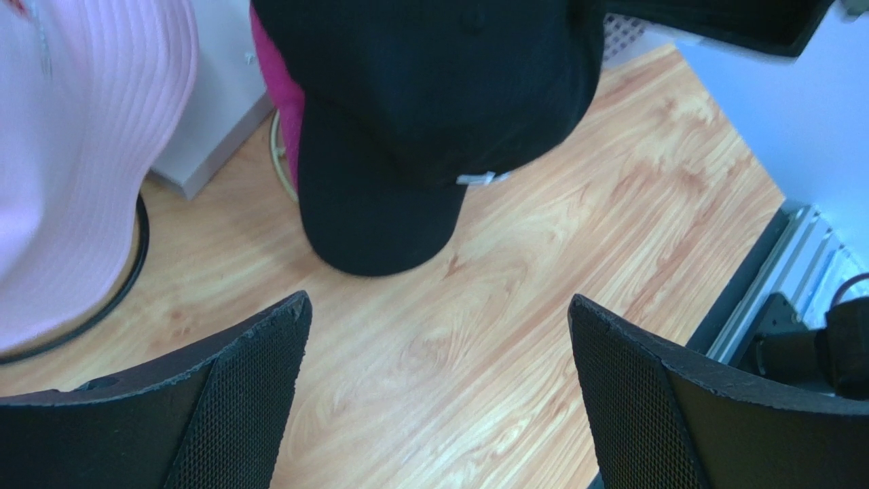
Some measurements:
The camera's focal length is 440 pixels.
### If the robot kept only the left half of the image, would the pink bucket hat at (98, 55) still be visible? Return JSON.
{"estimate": "yes"}

### Is pulling the black cap at (448, 83) to the left in the photo a way to move it away from the pink bucket hat at (98, 55)? Return JSON.
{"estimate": "no"}

